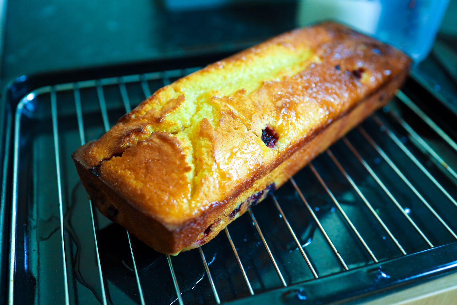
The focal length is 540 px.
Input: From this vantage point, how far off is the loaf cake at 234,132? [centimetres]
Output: About 34.4cm
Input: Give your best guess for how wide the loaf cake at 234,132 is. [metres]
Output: About 0.092m
